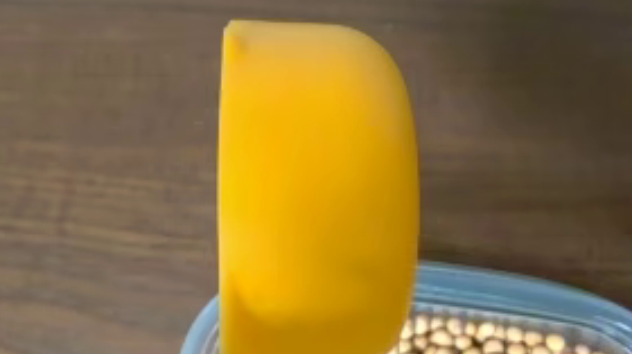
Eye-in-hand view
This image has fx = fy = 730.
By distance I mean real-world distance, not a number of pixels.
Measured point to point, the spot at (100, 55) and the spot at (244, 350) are 11.1 in apart.
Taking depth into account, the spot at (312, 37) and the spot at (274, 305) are 1.7 in apart.
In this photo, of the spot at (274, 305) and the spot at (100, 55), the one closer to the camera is the spot at (274, 305).
